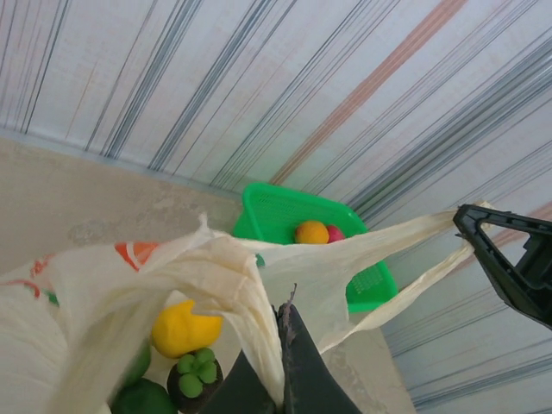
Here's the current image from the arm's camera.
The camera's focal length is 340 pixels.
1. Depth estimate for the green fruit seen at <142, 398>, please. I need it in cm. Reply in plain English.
In this image, the depth of the green fruit seen at <142, 398> is roughly 32.0 cm.
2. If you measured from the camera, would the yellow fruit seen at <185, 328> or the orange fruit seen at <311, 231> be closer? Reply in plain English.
Of the yellow fruit seen at <185, 328> and the orange fruit seen at <311, 231>, the shallower in depth is the yellow fruit.
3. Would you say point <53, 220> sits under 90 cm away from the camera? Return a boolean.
true
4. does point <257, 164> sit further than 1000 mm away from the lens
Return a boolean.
false
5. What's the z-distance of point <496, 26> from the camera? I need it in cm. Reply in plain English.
In this image, the depth of point <496, 26> is roughly 60.2 cm.
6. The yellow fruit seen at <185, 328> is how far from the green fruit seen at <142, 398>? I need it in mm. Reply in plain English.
The vector from the green fruit seen at <142, 398> to the yellow fruit seen at <185, 328> has a length of 75 mm.
